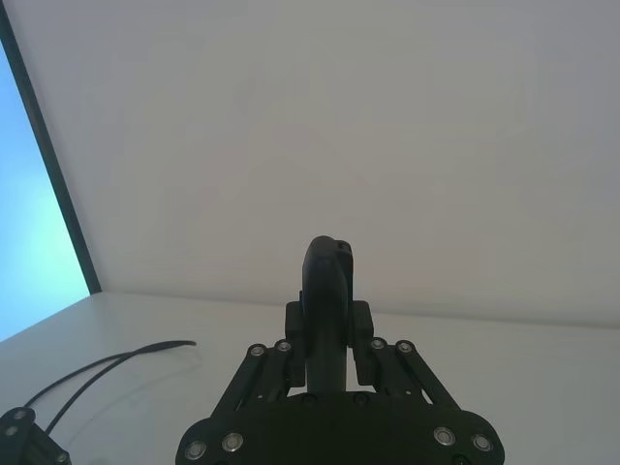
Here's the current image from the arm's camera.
Input: How far is pixel (157, 17) away from pixel (394, 365)?
(A) 14.1 centimetres
(B) 144.2 centimetres
(C) 30.7 centimetres
(D) 66.5 centimetres
Output: (D)
Input: Quick one: how much further out is pixel (193, 211) than pixel (394, 365)?
(A) 56.7 centimetres
(B) 103.1 centimetres
(C) 340.9 centimetres
(D) 187.4 centimetres
Output: (A)
Input: is pixel (433, 418) nearer to camera compared to pixel (278, 216)
(A) Yes
(B) No
Output: (A)
Input: camera distance: pixel (63, 322) less than pixel (157, 17)?
(A) Yes
(B) No
Output: (B)
Input: From where this photo was taken, how far away is pixel (563, 108)?
(A) 45.6 centimetres
(B) 71.2 centimetres
Output: (A)
